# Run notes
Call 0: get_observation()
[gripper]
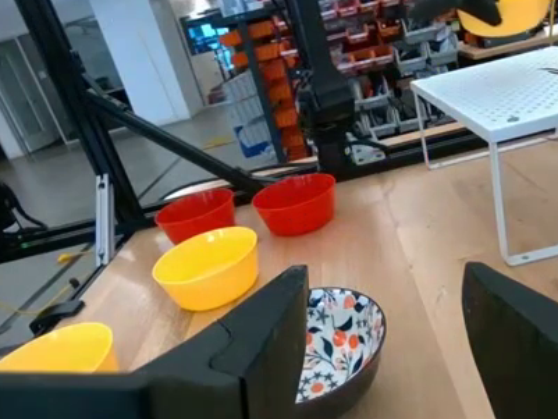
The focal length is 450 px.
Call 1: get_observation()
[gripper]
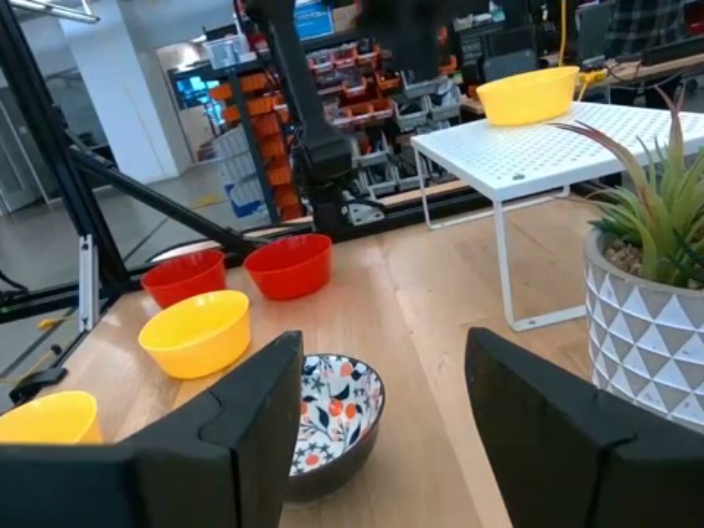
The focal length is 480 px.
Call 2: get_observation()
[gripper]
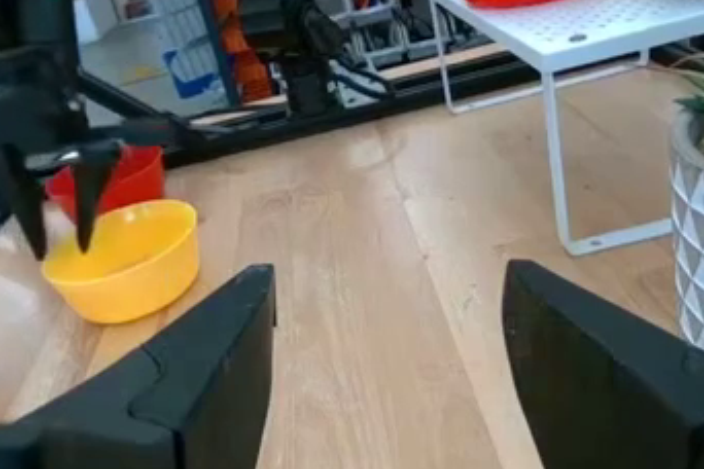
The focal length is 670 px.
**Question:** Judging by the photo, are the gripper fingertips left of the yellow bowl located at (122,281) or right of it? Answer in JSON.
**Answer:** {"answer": "right"}

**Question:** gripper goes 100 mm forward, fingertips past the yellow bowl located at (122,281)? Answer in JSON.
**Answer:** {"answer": false}

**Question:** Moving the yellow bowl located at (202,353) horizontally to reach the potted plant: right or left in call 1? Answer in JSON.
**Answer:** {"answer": "right"}

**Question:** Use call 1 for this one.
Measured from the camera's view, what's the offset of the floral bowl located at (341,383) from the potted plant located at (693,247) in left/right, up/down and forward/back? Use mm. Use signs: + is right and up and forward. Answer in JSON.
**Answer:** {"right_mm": -163, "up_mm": -93, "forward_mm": 123}

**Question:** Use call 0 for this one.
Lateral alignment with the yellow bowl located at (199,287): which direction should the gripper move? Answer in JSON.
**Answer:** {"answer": "left"}

